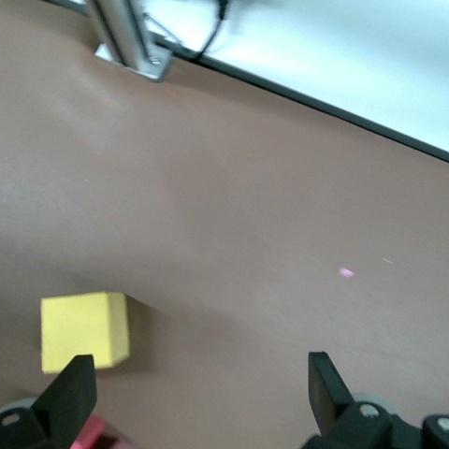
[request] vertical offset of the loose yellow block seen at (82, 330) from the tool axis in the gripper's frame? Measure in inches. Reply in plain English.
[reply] Go 1.9 inches down.
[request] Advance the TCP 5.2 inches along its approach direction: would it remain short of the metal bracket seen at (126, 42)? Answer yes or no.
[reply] yes
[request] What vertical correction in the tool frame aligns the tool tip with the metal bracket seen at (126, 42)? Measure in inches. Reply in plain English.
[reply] Approximately 8.6 inches up.
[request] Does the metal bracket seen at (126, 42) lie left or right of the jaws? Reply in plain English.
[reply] Looks like left.
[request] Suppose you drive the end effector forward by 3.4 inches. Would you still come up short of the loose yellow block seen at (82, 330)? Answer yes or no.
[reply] yes
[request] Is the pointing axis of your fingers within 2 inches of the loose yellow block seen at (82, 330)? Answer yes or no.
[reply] no
